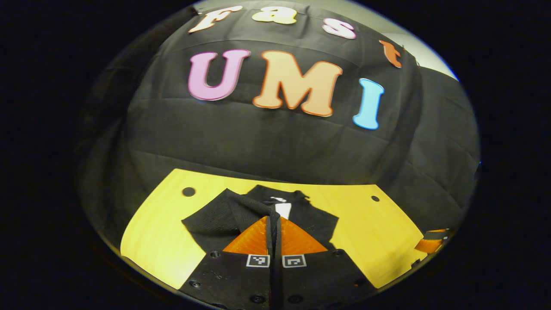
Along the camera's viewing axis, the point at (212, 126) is 53.0 cm out.
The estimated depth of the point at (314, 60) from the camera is 41.2 cm.
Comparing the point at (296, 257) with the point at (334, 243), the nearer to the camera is the point at (296, 257).
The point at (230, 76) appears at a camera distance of 44.7 cm.
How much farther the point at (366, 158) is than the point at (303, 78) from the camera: 13.8 cm.
